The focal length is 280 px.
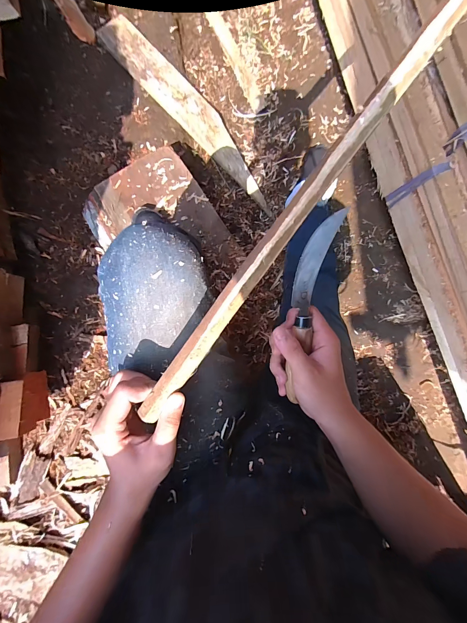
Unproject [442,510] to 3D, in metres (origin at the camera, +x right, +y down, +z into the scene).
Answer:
(0.214, 0.204, 0.291)

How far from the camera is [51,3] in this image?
88.5cm

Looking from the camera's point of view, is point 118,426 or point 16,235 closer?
point 118,426

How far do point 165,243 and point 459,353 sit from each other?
727mm

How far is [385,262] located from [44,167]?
1.06 m

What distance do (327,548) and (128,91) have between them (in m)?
1.19

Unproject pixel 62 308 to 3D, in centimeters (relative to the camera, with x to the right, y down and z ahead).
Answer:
(-50.4, -0.8, 83.8)

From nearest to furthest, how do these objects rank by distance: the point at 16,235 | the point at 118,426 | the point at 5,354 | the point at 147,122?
the point at 118,426
the point at 5,354
the point at 16,235
the point at 147,122

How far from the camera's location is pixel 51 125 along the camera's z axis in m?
0.87

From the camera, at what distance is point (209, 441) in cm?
36.4

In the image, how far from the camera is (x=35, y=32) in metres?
0.88

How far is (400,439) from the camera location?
32.95 inches

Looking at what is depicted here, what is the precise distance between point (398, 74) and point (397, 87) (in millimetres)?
12

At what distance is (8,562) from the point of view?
77.7 centimetres

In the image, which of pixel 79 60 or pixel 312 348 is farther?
pixel 79 60

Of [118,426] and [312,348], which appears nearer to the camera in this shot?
[118,426]

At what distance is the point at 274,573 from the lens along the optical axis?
0.22 m

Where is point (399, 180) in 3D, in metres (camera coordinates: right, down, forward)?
(0.414, -0.326, 0.708)

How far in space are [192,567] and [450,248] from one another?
0.73m

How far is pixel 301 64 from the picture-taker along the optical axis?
0.90 metres

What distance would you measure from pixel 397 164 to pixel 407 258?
0.763 ft

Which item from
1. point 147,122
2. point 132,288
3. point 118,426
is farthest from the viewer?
point 147,122

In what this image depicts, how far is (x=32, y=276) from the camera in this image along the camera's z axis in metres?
0.81
